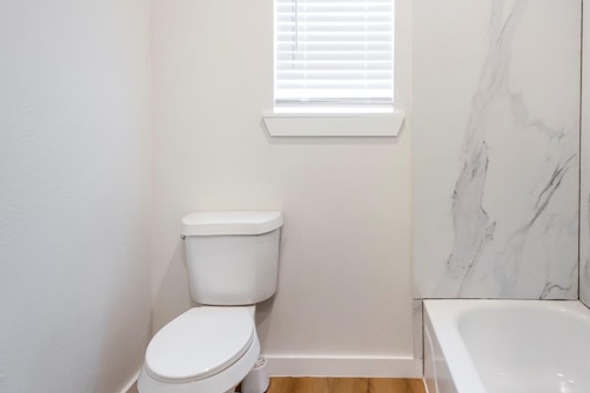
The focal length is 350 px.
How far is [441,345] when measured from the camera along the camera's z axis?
3.87 feet

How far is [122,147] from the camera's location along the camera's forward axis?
142cm

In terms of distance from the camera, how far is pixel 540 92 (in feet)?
4.55

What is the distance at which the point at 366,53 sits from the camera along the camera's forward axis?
153cm

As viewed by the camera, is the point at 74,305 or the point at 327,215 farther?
the point at 327,215

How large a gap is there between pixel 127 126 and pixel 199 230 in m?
0.52

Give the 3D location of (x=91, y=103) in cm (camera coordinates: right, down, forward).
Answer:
(-70, -32, 124)

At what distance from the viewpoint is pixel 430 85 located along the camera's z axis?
1452 mm

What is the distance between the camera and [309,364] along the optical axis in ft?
5.37

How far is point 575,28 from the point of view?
1.35 metres

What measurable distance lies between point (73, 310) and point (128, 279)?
0.32 meters

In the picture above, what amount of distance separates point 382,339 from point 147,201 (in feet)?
4.11

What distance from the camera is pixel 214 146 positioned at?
161cm

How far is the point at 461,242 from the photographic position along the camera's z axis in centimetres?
149

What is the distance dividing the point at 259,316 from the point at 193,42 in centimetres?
129

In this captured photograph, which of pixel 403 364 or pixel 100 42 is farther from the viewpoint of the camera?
pixel 403 364

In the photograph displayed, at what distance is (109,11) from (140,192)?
0.72 m

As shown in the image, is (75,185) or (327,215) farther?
(327,215)

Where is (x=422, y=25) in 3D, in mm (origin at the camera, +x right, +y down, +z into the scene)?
(548, -736, 1437)

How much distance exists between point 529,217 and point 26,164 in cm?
180

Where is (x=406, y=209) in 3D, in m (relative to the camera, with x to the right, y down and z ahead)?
(0.51, 0.06, 1.55)
